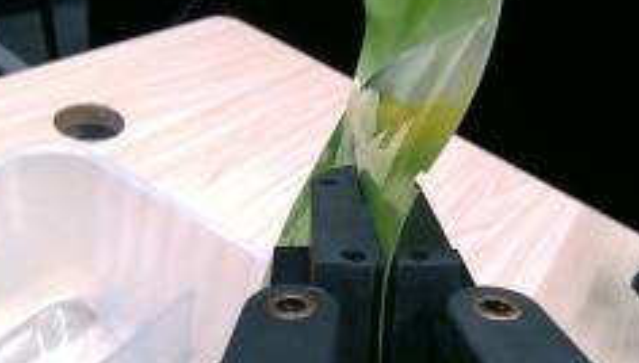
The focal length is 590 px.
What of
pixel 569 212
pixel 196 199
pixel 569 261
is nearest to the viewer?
pixel 196 199

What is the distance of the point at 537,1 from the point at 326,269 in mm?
856

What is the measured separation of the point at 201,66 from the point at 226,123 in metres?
0.10

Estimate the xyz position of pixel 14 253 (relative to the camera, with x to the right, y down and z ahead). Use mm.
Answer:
(-143, 34, 274)

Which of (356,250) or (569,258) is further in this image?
(569,258)

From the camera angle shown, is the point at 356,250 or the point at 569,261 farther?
the point at 569,261

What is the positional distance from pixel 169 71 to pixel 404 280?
481 millimetres

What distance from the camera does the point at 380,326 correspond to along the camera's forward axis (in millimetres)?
86

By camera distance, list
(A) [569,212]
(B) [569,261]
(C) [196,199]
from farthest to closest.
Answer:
(A) [569,212] → (B) [569,261] → (C) [196,199]

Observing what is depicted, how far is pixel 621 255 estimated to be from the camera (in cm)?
46.9

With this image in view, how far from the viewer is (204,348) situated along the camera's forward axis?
27.5 cm

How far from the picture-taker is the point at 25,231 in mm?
272

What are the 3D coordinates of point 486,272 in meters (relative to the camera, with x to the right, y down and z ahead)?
(0.117, 0.064, 0.411)

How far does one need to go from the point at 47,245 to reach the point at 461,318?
0.26m

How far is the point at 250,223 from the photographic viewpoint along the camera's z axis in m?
0.39

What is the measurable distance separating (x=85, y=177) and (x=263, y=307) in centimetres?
21.8

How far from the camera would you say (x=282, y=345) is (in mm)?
67

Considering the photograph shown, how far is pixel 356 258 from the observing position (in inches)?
3.41

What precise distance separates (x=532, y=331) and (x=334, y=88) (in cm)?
51.8

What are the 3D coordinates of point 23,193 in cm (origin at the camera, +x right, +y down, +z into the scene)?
(-13.2, 0.6, 26.1)

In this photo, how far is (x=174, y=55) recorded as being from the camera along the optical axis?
554 mm

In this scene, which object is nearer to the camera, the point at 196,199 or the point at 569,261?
the point at 196,199

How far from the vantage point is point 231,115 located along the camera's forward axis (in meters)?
0.49
